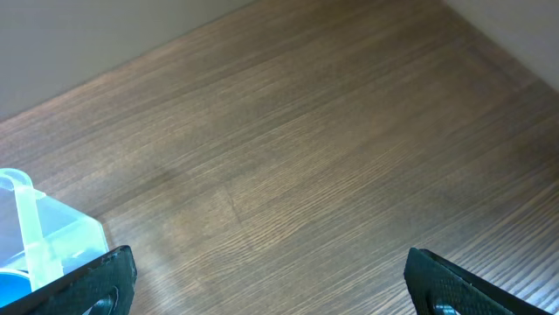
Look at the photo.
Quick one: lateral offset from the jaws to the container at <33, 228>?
left: 204 mm
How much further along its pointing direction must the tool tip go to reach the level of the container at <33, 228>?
approx. 115 mm
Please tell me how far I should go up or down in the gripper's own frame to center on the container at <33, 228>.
down: 81 mm
